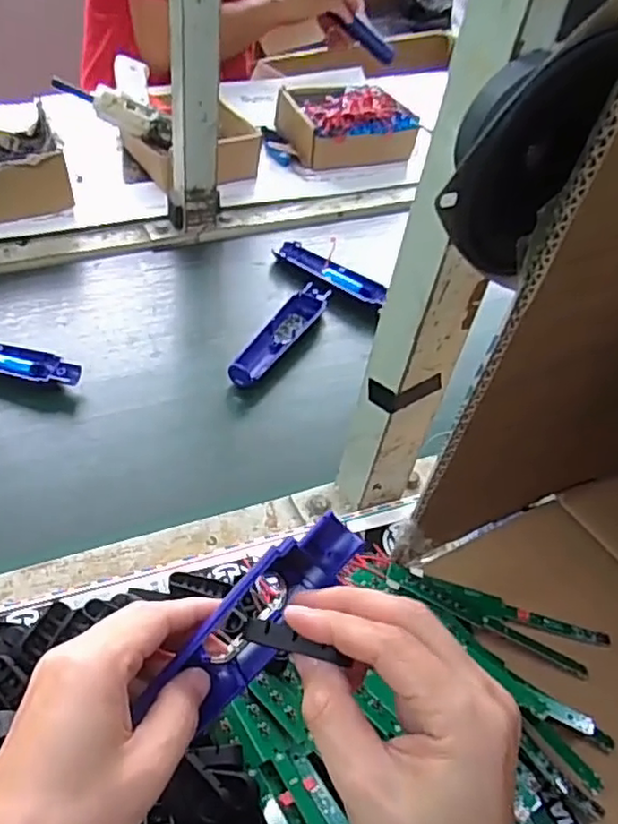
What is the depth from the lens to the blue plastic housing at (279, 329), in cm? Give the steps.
Opposite edges: (327, 290), (235, 387)
Physical span across the view ≈ 13.9 cm
Span in pixels = sqrt((327 - 235)^2 + (387 - 290)^2) = 134 px
Focal length ≈ 650 px
Depth = focal length * physical span / span in pixels = 650 * 13.9 / 134 = 67.4 cm
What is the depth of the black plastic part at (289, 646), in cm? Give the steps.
Opposite edges: (244, 625), (352, 662)
Physical span across the view ≈ 4.9 cm
Span in pixels = sqrt((352 - 244)^2 + (662 - 625)^2) = 114 px
Depth = focal length * physical span / span in pixels = 650 * 4.9 / 114 = 27.9 cm
